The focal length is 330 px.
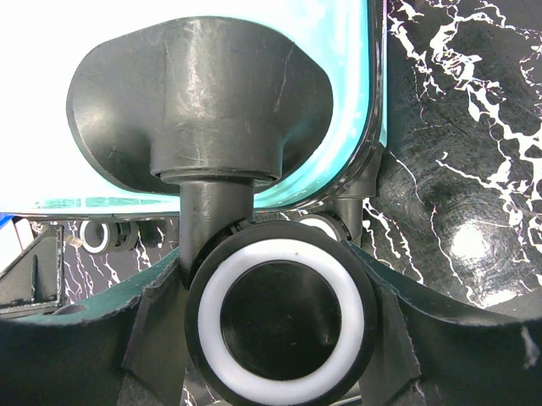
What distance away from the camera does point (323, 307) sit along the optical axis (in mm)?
95

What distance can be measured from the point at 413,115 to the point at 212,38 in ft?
0.77

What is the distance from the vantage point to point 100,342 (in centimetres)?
6.1

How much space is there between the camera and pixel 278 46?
100 mm

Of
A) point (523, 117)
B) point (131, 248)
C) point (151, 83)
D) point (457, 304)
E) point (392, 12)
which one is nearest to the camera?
point (457, 304)

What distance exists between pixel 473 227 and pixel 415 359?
0.23m

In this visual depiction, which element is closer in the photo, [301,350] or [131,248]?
[301,350]

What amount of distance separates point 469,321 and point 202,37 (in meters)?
0.10

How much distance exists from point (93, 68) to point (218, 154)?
0.05 m

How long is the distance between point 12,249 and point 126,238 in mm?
285

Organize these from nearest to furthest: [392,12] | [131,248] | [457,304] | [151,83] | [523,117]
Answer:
[457,304]
[151,83]
[523,117]
[392,12]
[131,248]

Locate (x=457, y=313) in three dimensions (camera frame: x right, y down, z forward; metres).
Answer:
(0.040, 0.023, 0.071)

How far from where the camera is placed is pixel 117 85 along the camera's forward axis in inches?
4.05

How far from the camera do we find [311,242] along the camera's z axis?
0.317 feet

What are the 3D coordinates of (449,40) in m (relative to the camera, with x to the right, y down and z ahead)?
(0.144, -0.137, 0.270)

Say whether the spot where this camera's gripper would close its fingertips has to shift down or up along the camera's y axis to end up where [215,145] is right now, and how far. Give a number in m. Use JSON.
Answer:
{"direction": "up", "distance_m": 0.038}

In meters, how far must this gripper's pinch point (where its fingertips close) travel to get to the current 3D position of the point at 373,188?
0.17

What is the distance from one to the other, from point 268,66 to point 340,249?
0.06 meters

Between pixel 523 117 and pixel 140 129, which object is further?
pixel 523 117

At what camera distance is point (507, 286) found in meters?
0.25

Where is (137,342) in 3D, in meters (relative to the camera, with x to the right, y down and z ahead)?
(-0.032, 0.032, 0.077)

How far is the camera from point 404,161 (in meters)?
0.29

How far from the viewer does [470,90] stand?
26.4 cm

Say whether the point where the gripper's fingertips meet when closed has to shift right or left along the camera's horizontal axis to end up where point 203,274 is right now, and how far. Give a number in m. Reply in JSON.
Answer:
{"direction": "left", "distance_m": 0.019}

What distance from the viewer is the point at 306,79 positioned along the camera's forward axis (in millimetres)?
110

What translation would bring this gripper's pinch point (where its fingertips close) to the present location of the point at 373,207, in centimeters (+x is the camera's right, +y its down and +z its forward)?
(9.1, -1.8, 15.0)
